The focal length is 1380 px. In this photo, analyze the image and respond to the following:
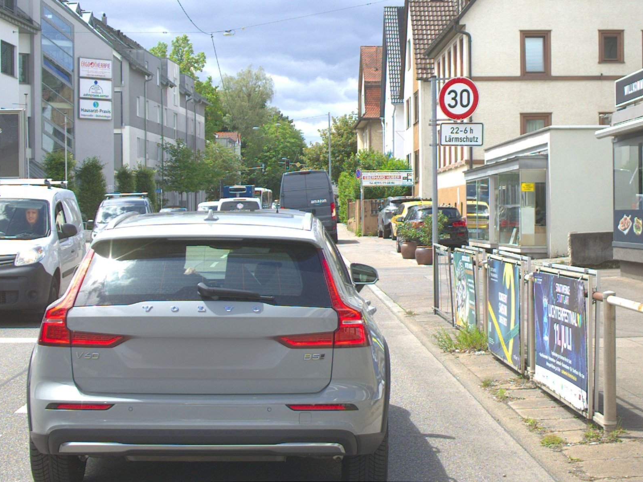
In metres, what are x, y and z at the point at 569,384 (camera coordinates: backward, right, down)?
(-9.89, 1.78, 1.02)

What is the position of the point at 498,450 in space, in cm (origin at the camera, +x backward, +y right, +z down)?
(-876, 113, 132)

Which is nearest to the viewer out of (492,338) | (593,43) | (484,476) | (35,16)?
(484,476)

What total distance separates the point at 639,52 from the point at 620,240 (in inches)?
780

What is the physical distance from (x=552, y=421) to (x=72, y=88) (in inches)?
2732

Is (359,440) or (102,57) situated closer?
(359,440)

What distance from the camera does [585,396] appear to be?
938 centimetres

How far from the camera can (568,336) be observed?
9.91 metres

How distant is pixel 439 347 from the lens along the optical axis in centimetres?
1478

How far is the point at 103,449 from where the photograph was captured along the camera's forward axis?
6.15 m

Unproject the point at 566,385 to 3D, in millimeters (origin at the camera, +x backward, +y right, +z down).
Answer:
(-9965, 1766, 1040)

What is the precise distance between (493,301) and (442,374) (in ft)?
5.27

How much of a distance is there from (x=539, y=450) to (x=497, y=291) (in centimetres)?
510

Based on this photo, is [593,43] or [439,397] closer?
[439,397]

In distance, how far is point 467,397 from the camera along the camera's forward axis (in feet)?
36.4

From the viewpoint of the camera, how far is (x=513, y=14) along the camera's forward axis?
1881 inches

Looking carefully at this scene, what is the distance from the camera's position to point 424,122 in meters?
67.9

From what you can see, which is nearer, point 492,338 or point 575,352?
point 575,352

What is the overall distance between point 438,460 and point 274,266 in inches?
69.8

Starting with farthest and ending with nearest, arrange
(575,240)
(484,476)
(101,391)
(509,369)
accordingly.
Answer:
1. (575,240)
2. (509,369)
3. (484,476)
4. (101,391)

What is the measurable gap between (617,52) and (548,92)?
2.79 m

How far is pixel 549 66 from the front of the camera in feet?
158

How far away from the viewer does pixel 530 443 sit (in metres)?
8.83
